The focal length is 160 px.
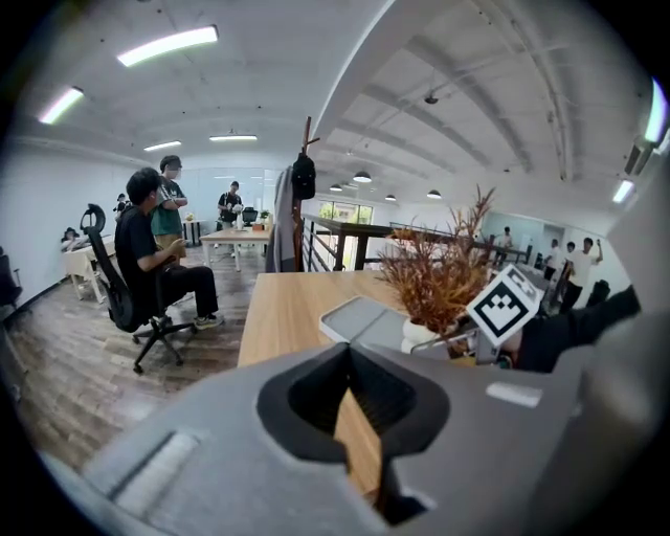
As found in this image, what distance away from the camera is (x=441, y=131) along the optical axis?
8.937 feet

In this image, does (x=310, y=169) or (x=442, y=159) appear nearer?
(x=310, y=169)

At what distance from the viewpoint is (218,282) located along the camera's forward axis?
1905 mm

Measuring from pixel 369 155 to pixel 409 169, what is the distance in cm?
162.3

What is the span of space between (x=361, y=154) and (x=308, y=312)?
18.006 ft

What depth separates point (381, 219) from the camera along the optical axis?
21.587ft

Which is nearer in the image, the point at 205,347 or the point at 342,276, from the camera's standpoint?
the point at 342,276

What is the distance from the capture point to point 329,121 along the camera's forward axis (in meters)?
1.419

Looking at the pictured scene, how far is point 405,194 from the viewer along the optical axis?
5859 millimetres

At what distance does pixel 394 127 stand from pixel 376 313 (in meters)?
4.522

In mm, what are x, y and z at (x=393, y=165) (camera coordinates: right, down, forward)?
(1730, -3370, 4710)

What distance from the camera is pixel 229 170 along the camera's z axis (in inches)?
137.30

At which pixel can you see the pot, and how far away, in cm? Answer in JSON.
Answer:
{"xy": [420, 334], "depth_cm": 24.9}

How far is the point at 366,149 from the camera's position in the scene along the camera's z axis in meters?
4.189

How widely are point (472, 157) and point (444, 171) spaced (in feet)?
4.561

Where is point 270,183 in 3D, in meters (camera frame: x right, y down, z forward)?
(-2.043, -2.322, 3.986)

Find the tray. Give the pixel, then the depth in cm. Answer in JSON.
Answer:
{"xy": [359, 319], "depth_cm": 45.2}

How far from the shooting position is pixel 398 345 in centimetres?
36.0

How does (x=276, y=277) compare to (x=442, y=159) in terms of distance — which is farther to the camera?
(x=442, y=159)
